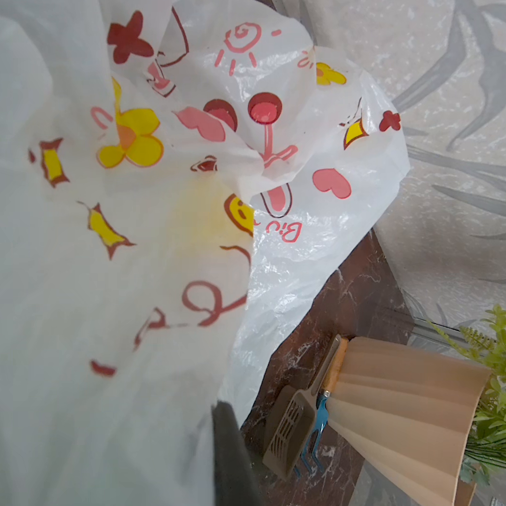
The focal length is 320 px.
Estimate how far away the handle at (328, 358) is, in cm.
46.5
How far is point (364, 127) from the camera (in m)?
0.214
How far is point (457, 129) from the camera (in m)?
0.385
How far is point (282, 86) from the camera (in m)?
0.212
